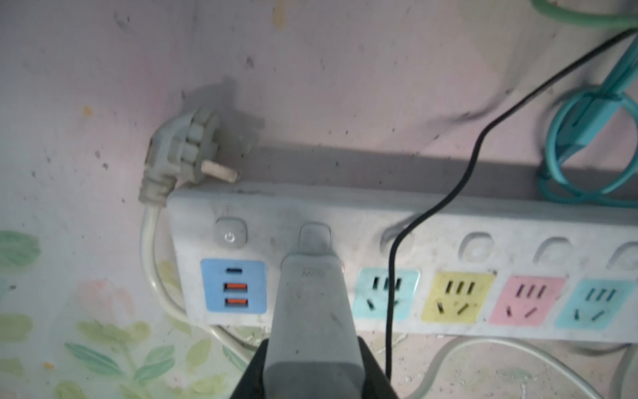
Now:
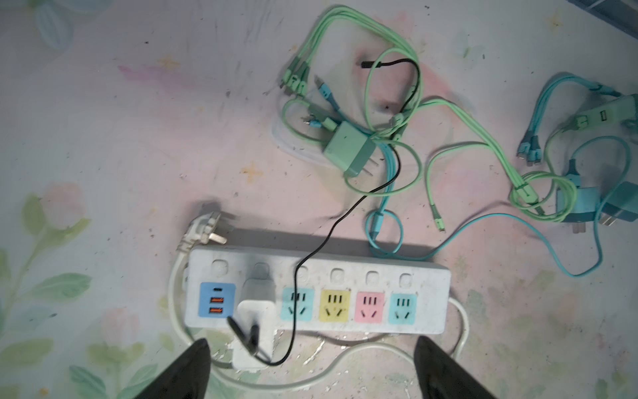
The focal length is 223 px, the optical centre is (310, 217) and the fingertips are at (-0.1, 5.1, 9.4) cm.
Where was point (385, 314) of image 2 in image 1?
[554, 313]
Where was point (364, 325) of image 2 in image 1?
[505, 329]
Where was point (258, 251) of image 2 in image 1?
[306, 199]
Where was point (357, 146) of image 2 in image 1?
out of view
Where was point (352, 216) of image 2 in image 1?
[525, 111]
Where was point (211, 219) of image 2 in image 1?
[193, 127]
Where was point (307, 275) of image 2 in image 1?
[412, 246]
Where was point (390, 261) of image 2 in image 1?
[601, 216]
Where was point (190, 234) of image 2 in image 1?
[158, 163]
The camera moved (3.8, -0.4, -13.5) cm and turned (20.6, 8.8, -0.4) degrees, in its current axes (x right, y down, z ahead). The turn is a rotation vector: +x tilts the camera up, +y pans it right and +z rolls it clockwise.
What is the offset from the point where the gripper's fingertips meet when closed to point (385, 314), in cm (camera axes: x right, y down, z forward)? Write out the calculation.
Match in image 1: (554, 313)
Lens distortion: small
Corrected for the turn = (554, 313) rotated by (-20.6, -8.8, 0.4) degrees = (534, 405)
Disparity in x = 534 - 385 = 149 px
Pixels from centre = 534 - 310 = 224 px
Depth = (focal length × move right - pixels from centre × move ahead) / disparity = (223 × 3.8 - 224 × (-13.5)) / 149 = (847.4 - (-3024)) / 149 = 3871.4 / 149 = 26.0 cm
Right of the camera ≈ 8.8 cm
Down from the camera ≈ 10.4 cm
Offset = (right, down, depth) - fingertips = (8.8, 10.4, 26.0) - (-0.1, 5.1, 9.4) = (8.9, 5.3, 16.6) cm
Between the fingers? no
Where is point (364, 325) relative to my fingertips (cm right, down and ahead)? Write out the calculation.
Match in image 1: (505, 329)
Lens distortion: small
Corrected for the turn = (505, 329) rotated by (-20.6, -8.8, 0.4) degrees = (494, 433)
Disparity in x = 494 - 364 = 130 px
Pixels from centre = 494 - 310 = 184 px
Depth = (focal length × move right - pixels from centre × move ahead) / disparity = (223 × 3.8 - 184 × (-13.5)) / 130 = (847.4 - (-2484)) / 130 = 3331.4 / 130 = 25.6 cm
Right of the camera ≈ 6.2 cm
Down from the camera ≈ 11.5 cm
Offset = (right, down, depth) - fingertips = (6.2, 11.5, 25.6) - (-0.1, 5.1, 9.4) = (6.3, 6.4, 16.2) cm
Between the fingers? no
